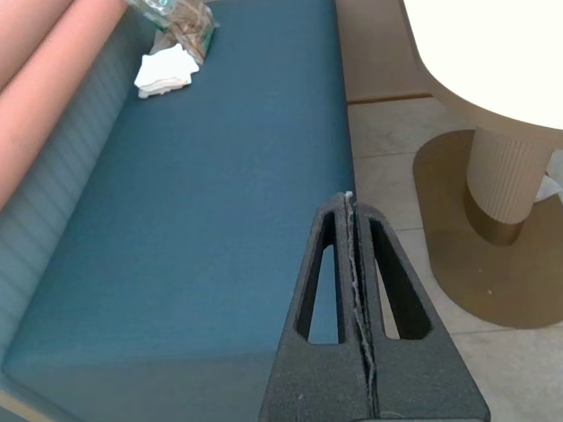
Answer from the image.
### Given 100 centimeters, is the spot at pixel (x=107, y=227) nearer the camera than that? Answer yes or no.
yes

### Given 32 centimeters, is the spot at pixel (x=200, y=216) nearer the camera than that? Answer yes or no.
no

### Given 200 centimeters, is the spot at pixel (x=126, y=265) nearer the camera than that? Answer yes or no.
yes

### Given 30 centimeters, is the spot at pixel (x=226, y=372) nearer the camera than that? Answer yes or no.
no

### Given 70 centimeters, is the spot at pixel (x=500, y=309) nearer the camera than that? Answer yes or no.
no

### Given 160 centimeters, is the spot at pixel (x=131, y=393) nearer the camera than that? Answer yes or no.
yes

